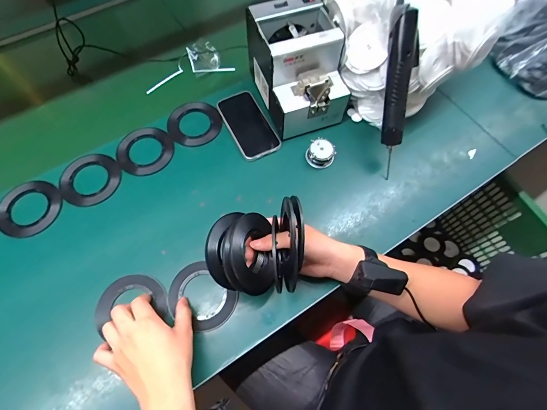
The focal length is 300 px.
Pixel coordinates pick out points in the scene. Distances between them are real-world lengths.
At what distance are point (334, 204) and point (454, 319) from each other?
0.781 ft

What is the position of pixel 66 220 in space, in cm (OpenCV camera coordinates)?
(-34.5, 2.6, 50.6)

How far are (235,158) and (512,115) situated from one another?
0.567 meters

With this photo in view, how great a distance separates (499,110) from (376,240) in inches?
15.68

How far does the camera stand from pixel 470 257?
1.174 m

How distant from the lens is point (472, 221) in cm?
113.7

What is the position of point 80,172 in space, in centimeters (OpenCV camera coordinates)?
(-33.8, -5.7, 53.1)

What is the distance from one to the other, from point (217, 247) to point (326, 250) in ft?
0.485

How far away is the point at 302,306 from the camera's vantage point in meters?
0.453

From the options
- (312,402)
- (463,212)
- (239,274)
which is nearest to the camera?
(239,274)

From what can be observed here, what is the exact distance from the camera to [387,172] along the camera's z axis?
1.789 feet

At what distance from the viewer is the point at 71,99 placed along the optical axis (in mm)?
697

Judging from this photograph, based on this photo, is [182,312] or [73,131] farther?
[73,131]

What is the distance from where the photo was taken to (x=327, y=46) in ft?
1.644

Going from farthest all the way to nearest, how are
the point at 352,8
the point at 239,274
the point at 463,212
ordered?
the point at 463,212 > the point at 352,8 > the point at 239,274

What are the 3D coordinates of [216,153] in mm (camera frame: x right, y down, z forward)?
(-101, -92, 539)

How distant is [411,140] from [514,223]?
2.298 ft

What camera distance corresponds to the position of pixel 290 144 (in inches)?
21.78

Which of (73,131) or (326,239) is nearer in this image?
(326,239)

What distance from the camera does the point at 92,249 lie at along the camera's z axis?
492mm

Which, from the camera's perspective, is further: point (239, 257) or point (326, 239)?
point (326, 239)

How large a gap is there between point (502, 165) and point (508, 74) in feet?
0.798

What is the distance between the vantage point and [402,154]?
21.78 inches
